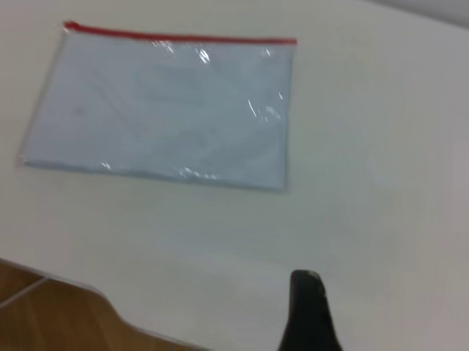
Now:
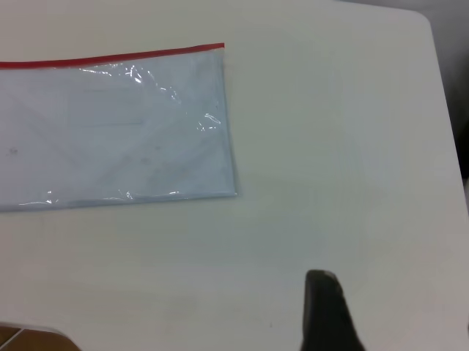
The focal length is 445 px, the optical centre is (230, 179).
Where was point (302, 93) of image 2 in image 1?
[366, 102]
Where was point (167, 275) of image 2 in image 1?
[206, 255]
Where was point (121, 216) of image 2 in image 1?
[171, 191]
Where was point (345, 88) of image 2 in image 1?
[411, 103]
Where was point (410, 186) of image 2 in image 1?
[461, 214]
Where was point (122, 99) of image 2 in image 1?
[189, 79]
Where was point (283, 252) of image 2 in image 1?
[323, 255]
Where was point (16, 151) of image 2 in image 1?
[83, 113]
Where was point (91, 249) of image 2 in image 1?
[139, 217]
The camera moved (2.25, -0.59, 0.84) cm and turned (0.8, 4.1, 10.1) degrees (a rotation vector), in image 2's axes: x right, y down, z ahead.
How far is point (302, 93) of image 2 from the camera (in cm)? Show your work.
Same point in image 1: (366, 102)
Lens distortion: small
Corrected for the turn = (366, 102) rotated by (-0.8, -4.1, -10.1) degrees = (317, 90)
Disparity in x = 317 - 302 = 15 px
Pixels from centre = 317 - 230 = 87 px
Depth = (focal length × move right - pixels from centre × move ahead) / disparity = (445 × 2.25 - 87 × 0.84) / 15 = (1001.25 - 73.08) / 15 = 928.17 / 15 = 61.9 cm
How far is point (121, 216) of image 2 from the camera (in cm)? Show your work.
Same point in image 1: (171, 191)
Lens distortion: small
Corrected for the turn = (171, 191) rotated by (-0.8, -4.1, -10.1) degrees = (142, 210)
Disparity in x = 142 - 121 = 21 px
Pixels from centre = 142 - 230 = -88 px
Depth = (focal length × move right - pixels from centre × move ahead) / disparity = (445 × 2.25 - (-88) × 0.84) / 21 = (1001.25 - (-73.92)) / 21 = 1075.17 / 21 = 51.2 cm
